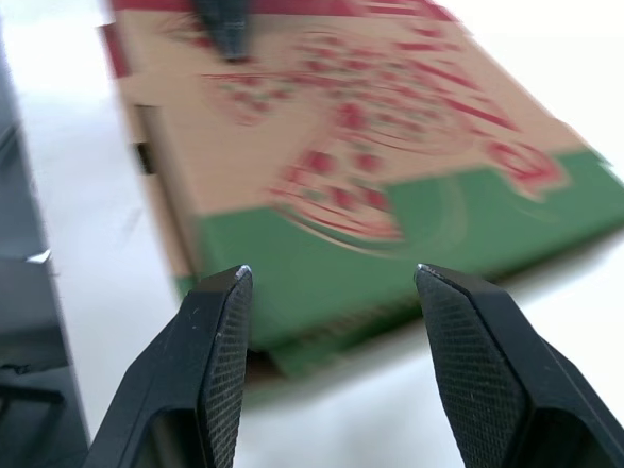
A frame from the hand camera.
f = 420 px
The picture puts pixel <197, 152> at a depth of 14.8 cm.
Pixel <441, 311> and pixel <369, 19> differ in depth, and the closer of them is pixel <441, 311>.
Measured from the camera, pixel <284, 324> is 11.4 cm away.
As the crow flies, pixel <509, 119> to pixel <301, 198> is 14.0 cm.
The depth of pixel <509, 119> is 22.1 cm.
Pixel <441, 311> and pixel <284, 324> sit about 4.5 cm from each other.
